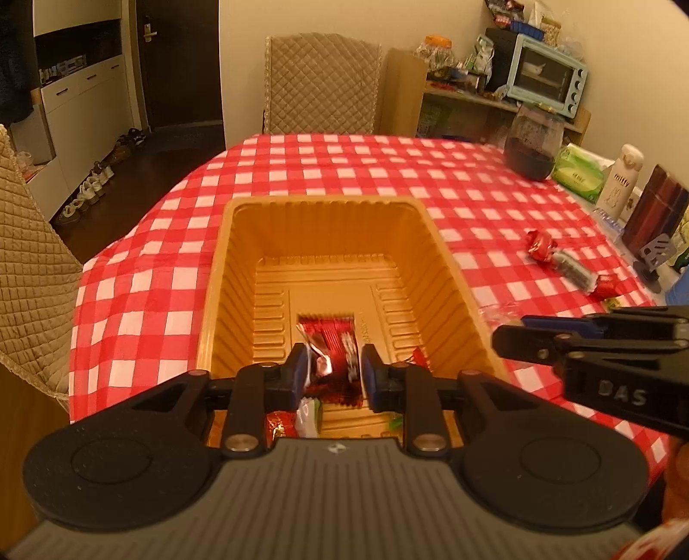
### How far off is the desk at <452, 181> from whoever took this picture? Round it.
53cm

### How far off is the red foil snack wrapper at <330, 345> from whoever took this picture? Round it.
15cm

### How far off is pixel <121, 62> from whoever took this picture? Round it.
188cm

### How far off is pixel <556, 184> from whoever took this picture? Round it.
61cm

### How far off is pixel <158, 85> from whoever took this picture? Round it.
233cm

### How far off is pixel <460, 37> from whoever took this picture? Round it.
110cm

